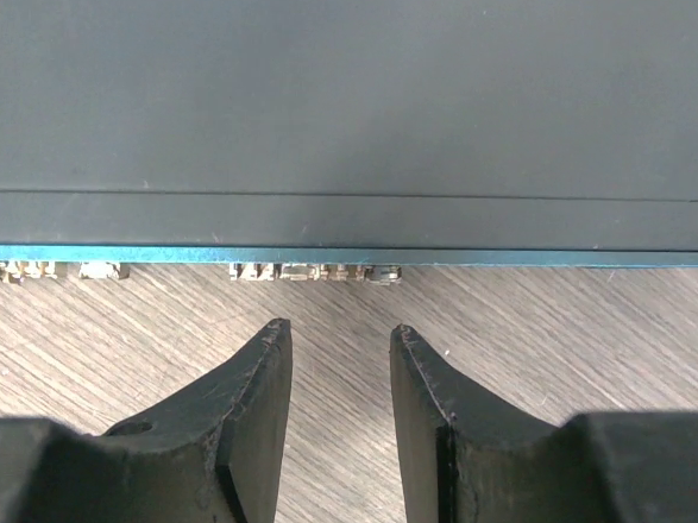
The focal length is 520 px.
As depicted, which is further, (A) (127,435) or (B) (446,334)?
(B) (446,334)

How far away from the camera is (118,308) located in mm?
192

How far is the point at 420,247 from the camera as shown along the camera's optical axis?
0.511 feet

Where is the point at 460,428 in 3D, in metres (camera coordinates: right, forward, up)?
(0.016, 0.072, -0.024)

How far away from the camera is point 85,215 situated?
0.496ft

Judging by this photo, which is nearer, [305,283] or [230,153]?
[230,153]

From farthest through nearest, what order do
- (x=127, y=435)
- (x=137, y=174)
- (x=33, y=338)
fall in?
(x=33, y=338), (x=137, y=174), (x=127, y=435)

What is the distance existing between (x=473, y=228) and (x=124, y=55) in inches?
4.60

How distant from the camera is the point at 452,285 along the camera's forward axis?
198mm

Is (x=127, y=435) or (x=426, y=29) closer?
(x=127, y=435)

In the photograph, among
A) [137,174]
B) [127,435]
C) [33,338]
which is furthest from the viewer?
[33,338]

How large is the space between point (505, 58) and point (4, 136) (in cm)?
15.2

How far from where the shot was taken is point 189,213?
0.153 m

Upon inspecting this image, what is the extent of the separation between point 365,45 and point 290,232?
6.1 cm

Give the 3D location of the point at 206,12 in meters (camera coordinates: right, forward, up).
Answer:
(-0.043, 0.155, 0.075)

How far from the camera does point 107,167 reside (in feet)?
0.499

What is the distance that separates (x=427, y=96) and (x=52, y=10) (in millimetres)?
114

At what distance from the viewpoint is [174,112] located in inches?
6.04

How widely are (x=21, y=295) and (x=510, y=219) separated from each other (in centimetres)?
17.7

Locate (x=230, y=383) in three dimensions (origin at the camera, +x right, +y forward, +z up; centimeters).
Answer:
(-2.2, 9.6, -2.3)

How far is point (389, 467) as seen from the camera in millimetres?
195

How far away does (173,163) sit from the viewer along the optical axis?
153mm

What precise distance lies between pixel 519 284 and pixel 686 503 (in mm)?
175
